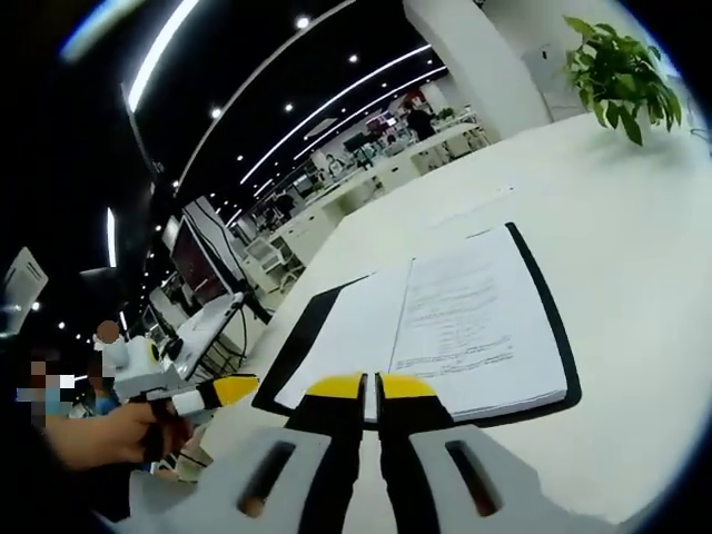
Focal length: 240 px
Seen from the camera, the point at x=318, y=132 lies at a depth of 5437mm.
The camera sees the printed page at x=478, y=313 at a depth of 242mm.
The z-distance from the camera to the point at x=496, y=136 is 2047mm.
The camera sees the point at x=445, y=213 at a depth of 539mm.
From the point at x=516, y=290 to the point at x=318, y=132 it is 6598mm.
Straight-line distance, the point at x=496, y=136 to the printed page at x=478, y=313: 2786mm.
